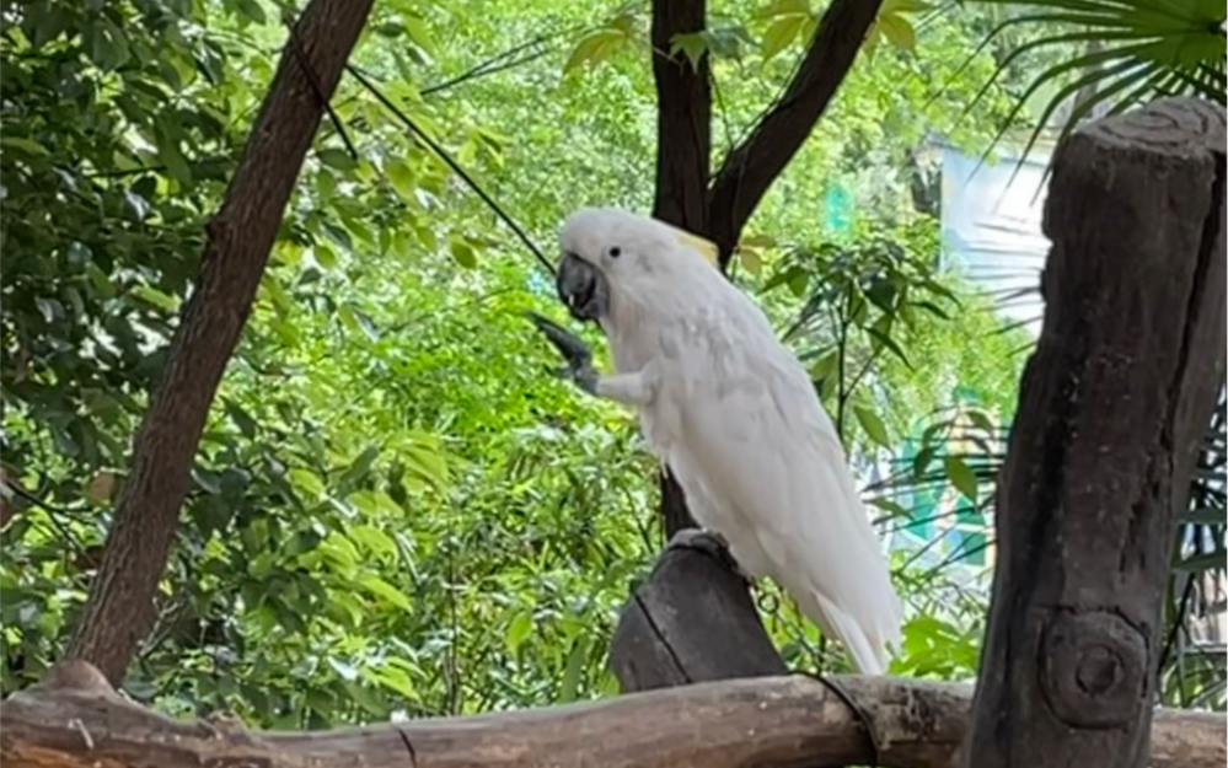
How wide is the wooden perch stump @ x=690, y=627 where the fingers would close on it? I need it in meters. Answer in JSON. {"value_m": 0.12}
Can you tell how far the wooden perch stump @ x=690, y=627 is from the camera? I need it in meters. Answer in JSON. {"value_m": 1.88}
